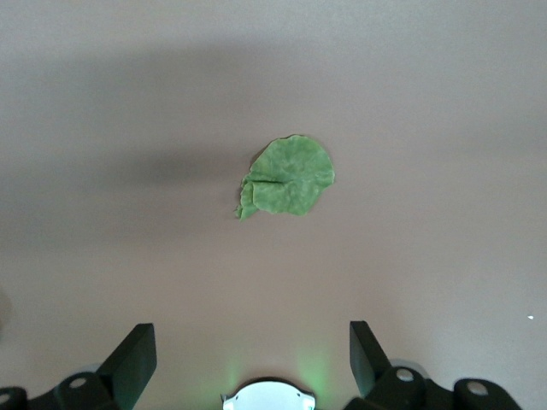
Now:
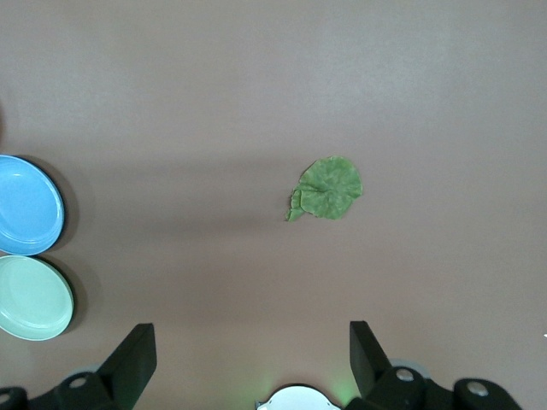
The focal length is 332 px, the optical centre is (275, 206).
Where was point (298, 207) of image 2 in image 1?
[250, 205]
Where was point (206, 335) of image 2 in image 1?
[157, 341]
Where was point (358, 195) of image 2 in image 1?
[329, 183]
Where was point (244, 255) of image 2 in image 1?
[189, 260]
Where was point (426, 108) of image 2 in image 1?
[424, 63]
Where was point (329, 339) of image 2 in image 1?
[298, 336]
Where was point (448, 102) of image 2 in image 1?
[456, 54]
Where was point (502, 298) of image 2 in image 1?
[492, 286]
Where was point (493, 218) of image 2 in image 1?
[495, 203]
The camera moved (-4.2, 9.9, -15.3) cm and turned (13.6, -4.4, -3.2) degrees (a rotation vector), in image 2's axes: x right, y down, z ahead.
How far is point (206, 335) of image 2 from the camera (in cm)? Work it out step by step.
Match in image 1: (157, 341)
Lens distortion: small
Without the rotation = (157, 341) rotated by (-13.6, 4.4, 3.2) degrees = (161, 432)
Shift in y = 432 − 335 = 97 px
Pixels from centre = 432 − 206 = 226 px
Depth = (focal length × move down − pixels from centre × move ahead) / shift = (332 × 9.9 − 226 × (-15.3)) / 97 = (3286.8 − (-3457.8)) / 97 = 6744.6 / 97 = 69.5 cm
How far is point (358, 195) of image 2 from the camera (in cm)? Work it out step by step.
Match in image 1: (329, 183)
Lens distortion: small
Without the rotation = (329, 183) rotated by (-13.6, 4.4, 3.2) degrees = (356, 267)
Shift in y = 267 − 195 = 72 px
Pixels from centre = 267 − 206 = 61 px
Depth = (focal length × move down − pixels from centre × move ahead) / shift = (332 × 9.9 − 61 × (-15.3)) / 72 = (3286.8 − (-933.3)) / 72 = 4220.1 / 72 = 58.6 cm
